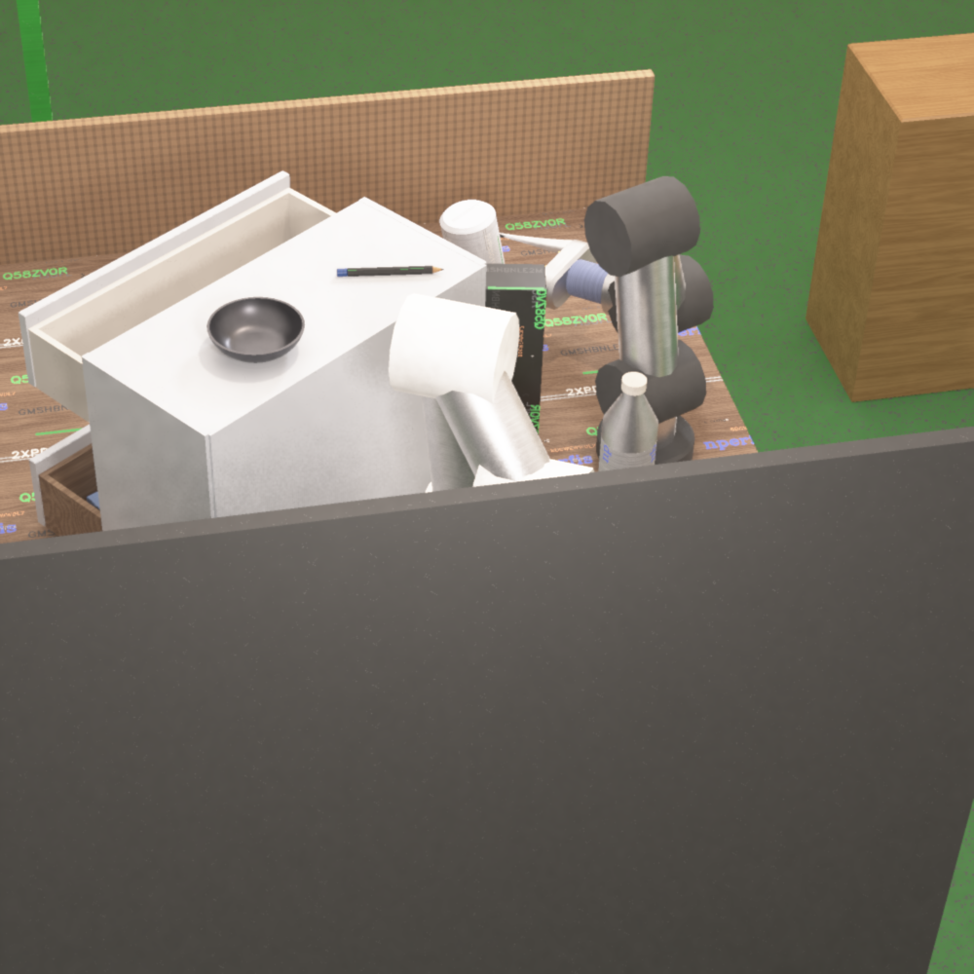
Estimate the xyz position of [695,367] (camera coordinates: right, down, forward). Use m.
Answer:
(0.267, -0.153, 2.707)

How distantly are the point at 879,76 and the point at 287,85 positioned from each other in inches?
64.82

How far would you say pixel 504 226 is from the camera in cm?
320.3

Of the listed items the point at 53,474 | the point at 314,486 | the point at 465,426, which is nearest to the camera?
the point at 465,426

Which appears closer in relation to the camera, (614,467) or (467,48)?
(614,467)

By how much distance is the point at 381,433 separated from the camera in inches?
98.10

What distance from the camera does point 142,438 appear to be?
91.98 inches

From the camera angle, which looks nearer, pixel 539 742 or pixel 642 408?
pixel 539 742

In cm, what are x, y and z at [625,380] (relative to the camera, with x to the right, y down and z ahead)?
(16.8, -12.9, 256.4)

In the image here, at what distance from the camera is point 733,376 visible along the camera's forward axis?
4.126m

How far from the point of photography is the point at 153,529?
178.7 centimetres

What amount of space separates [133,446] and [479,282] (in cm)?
45.6

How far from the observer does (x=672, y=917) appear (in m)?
2.276

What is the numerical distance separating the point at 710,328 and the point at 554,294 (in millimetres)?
1417

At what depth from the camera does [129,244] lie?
311.5 centimetres

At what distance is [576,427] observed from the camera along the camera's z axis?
2.841m

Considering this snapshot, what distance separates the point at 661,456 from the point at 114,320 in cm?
72.4
